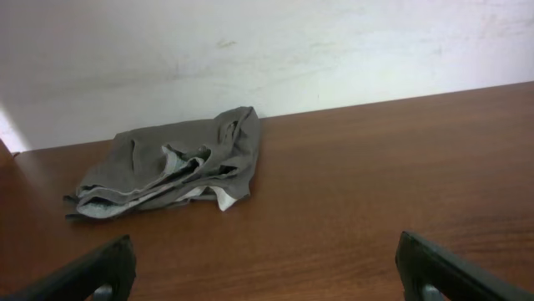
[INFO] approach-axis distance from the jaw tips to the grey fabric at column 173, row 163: 28 cm
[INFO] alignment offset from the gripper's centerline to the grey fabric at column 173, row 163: 14 cm to the left; 12 cm down
